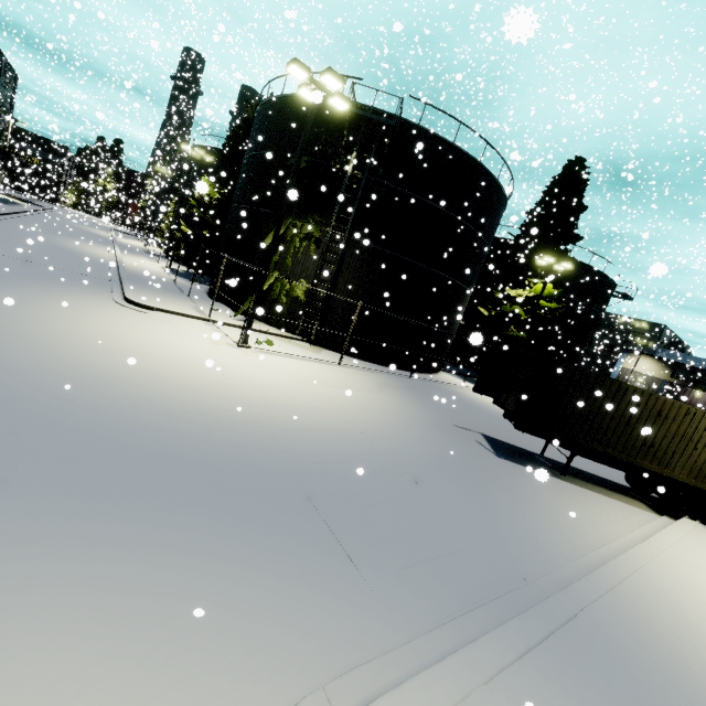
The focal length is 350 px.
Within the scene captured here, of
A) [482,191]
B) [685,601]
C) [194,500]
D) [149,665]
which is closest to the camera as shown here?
[149,665]

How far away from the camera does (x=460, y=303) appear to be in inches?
911

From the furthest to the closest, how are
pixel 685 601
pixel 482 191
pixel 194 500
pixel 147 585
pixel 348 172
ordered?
pixel 482 191, pixel 348 172, pixel 685 601, pixel 194 500, pixel 147 585

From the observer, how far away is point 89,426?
6.07 metres

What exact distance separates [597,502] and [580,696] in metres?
8.72

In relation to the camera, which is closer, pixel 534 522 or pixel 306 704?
pixel 306 704

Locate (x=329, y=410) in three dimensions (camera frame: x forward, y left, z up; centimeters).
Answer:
(1075, 72, -176)

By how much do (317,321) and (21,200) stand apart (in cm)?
5705

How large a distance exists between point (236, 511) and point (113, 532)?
1.57 m

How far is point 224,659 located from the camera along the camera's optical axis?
132 inches

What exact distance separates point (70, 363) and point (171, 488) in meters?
4.97

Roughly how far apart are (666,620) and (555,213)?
27462mm

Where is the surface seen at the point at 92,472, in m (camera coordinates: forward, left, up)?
(5.06, 3.74, -1.72)

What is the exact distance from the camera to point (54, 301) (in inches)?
469

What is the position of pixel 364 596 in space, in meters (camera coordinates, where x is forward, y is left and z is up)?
(4.59, -0.15, -3.16)

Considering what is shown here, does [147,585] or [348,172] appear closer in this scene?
[147,585]

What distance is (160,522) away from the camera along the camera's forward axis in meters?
4.62

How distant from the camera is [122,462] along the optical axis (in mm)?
5473

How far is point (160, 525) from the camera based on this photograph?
457 centimetres

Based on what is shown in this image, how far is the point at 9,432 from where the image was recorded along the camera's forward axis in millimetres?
5266

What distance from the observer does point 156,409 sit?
24.1 feet

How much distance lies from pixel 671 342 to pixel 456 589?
82359mm

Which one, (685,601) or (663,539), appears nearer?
(685,601)
